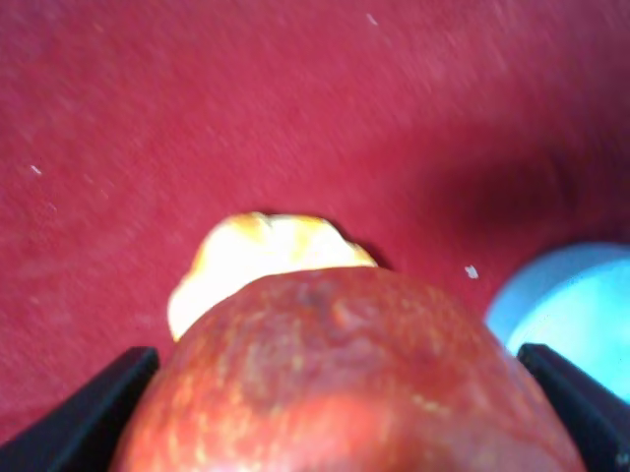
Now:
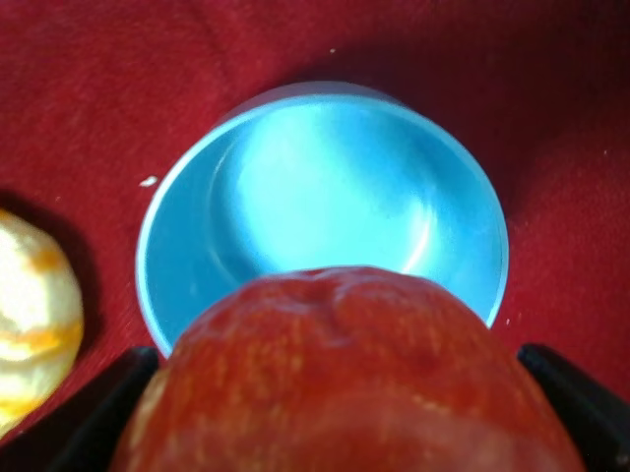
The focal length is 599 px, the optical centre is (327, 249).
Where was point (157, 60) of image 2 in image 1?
[517, 197]
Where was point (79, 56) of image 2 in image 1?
[470, 178]
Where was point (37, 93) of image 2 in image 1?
[431, 190]
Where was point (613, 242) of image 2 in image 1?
out of view
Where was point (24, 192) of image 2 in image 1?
[383, 249]
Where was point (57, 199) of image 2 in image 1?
[402, 261]
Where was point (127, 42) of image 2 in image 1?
[504, 180]
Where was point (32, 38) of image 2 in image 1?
[448, 157]
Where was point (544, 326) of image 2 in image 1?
out of view
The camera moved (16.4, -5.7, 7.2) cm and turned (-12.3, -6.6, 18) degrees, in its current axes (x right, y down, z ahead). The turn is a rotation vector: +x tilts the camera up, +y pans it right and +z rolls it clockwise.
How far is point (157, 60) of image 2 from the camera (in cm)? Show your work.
Match in image 1: (517, 197)
Lens distortion: small
Corrected for the turn = (517, 197) rotated by (12.3, 6.6, -18) degrees = (559, -15)
Disparity in x = 559 - 157 = 402 px
Pixels from centre = 559 - 327 = 232 px
Depth = (focal length · move right - pixels from centre · move ahead) / disparity = (599 · 16.4 - 232 · 7.2) / 402 = (9823.6 - 1670.4) / 402 = 8153.2 / 402 = 20.3 cm
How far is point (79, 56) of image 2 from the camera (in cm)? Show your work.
Match in image 1: (470, 178)
Lens distortion: small
Corrected for the turn = (470, 178) rotated by (12.3, 6.6, -18) degrees = (502, -18)
Disparity in x = 502 - 79 = 423 px
Pixels from centre = 502 - 327 = 175 px
Depth = (focal length · move right - pixels from centre · move ahead) / disparity = (599 · 16.4 - 175 · 7.2) / 423 = (9823.6 - 1260) / 423 = 8563.6 / 423 = 20.2 cm
